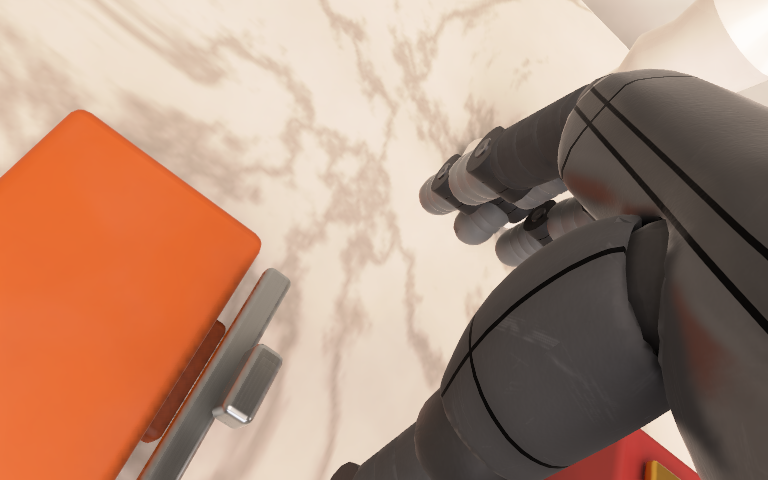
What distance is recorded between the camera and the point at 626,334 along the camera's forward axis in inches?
2.85

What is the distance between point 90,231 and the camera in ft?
0.746

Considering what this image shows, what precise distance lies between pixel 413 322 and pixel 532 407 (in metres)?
0.314

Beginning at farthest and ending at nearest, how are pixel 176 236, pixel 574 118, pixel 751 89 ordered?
pixel 751 89
pixel 176 236
pixel 574 118

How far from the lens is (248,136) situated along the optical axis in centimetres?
37.5

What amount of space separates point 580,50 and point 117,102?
1.553 ft

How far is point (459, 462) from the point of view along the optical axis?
9.0 centimetres

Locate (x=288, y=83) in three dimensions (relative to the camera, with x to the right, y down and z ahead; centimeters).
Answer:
(-6.1, -10.0, 40.8)

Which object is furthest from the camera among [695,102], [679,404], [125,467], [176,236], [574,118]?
[125,467]

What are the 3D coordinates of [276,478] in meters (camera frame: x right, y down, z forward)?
(-0.052, 0.115, 0.309)

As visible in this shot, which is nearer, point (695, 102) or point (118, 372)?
point (695, 102)

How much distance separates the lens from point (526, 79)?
1.865ft

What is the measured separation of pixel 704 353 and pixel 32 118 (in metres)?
0.324

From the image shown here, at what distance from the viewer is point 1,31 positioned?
0.315m

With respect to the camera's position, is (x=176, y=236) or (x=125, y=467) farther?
(x=125, y=467)

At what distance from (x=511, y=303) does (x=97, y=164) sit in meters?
0.202

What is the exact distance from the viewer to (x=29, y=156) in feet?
0.743

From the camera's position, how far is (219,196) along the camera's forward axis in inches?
13.74

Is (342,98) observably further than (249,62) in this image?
Yes

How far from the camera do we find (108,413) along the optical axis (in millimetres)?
209

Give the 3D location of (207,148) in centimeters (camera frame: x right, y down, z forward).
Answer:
(-9.8, -5.1, 35.6)

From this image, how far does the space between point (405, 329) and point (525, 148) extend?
0.872ft

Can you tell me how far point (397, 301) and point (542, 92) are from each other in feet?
0.931
